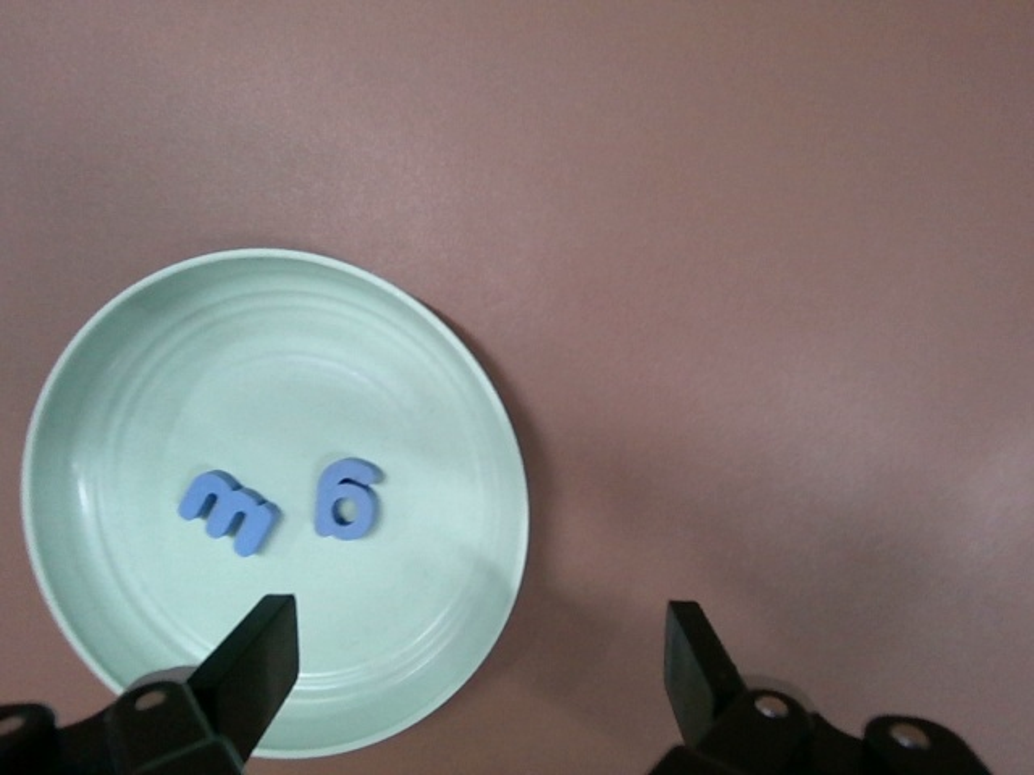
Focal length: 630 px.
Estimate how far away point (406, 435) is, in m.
0.256
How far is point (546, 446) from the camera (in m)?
0.258
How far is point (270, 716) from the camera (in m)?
0.135
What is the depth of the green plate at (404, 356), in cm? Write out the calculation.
True size ≈ 19.8 cm
Edge pixels: (41, 392), (513, 604)
Size in the image = √((513 − 41)² + (604 − 392)²) = 517 px
Distance from the camera = focal length × true size ÷ size in the image = 630 × 19.8 ÷ 517 = 24.1 cm
